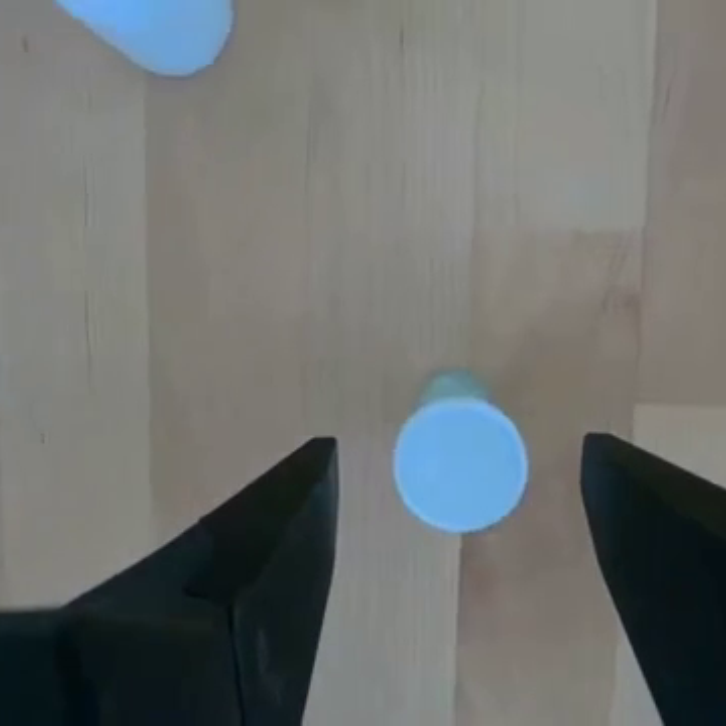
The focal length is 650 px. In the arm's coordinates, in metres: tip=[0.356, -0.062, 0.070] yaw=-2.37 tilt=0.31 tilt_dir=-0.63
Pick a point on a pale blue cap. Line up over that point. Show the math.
Pale blue cap: at (458, 450)
Where the gripper would land: (463, 452)
Gap right in the picture ≈ -0.001 m
Gap up in the picture ≈ 0.000 m
Picture right, in the arm's axes = (cos(yaw), sin(yaw)) = (cos(-2.37), sin(-2.37)) = (-0.717, -0.697)
Picture up, in the arm's axes = (-sin(yaw), cos(yaw)) = (0.697, -0.717)
Move = gap right × picture right + gap up × picture up = -0.001 × (-0.717, -0.697) + 0.000 × (0.697, -0.717) = (0.001, 0.001) m
New position = tip + move = (0.356, -0.062) + (0.001, 0.001) = (0.357, -0.061) m
Length of the move = √(0.001² + 0.001²) = 0.001 m
Already lined up (within 0.02 m)? 0.001 < 0.02, so yes
